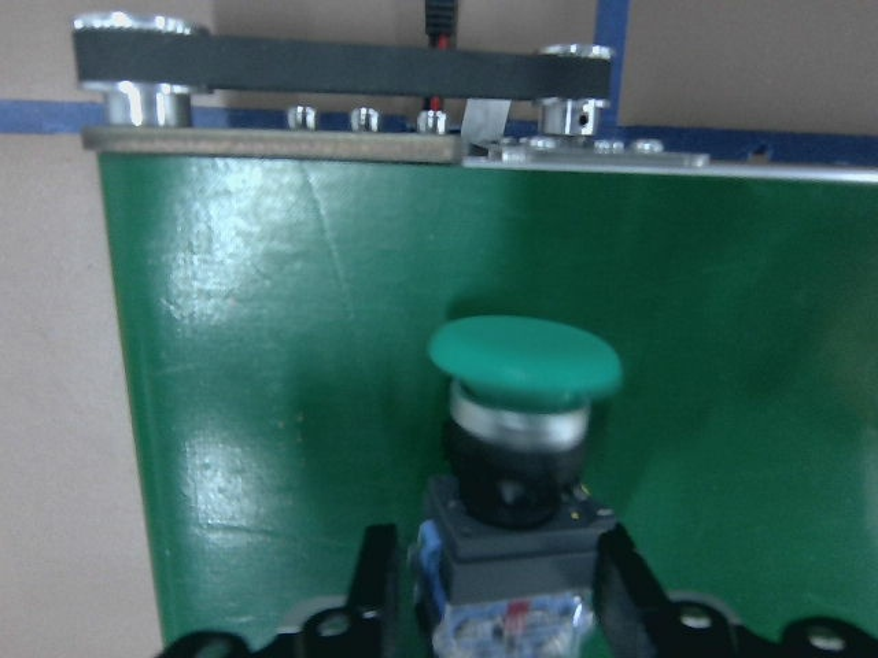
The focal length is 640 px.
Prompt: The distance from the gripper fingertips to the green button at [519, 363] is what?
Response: 56 millimeters.

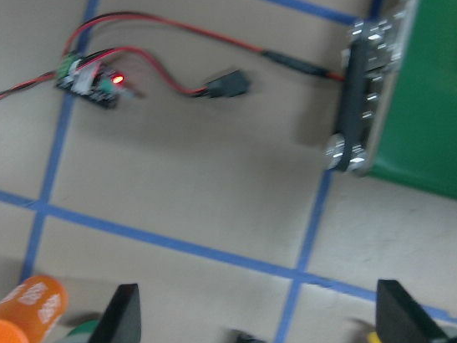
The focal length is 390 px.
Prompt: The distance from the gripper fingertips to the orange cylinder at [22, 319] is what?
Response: 213 millimeters.

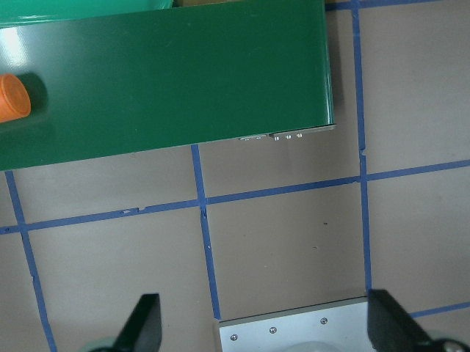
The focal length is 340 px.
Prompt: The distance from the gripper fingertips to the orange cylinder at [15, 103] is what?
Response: 330 millimeters.

